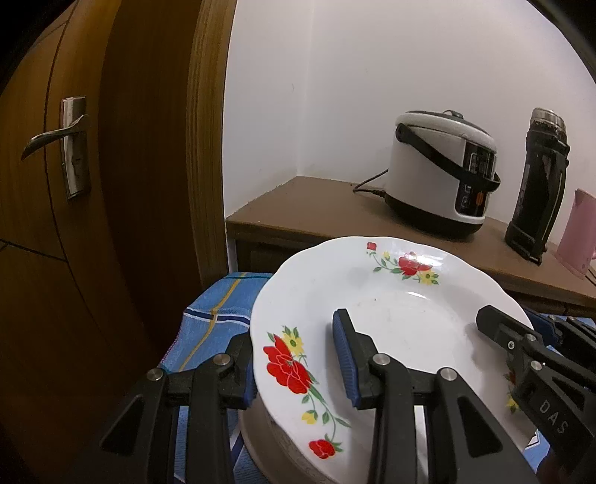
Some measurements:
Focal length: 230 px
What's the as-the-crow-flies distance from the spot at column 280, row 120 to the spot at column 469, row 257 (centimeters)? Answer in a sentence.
In the real scene, the spot at column 280, row 120 and the spot at column 469, row 257 are separated by 44.3 cm, point to point.

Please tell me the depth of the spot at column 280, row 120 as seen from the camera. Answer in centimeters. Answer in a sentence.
Looking through the camera, the spot at column 280, row 120 is about 42.8 cm away.

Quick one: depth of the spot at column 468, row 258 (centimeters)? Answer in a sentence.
The spot at column 468, row 258 appears at a camera distance of 27.5 cm.

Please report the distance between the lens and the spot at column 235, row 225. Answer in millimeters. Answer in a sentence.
In camera coordinates, the spot at column 235, row 225 has a depth of 320 mm.

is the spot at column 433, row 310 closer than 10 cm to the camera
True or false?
false

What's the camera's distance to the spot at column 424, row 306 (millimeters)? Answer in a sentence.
The distance between the lens and the spot at column 424, row 306 is 146 mm.

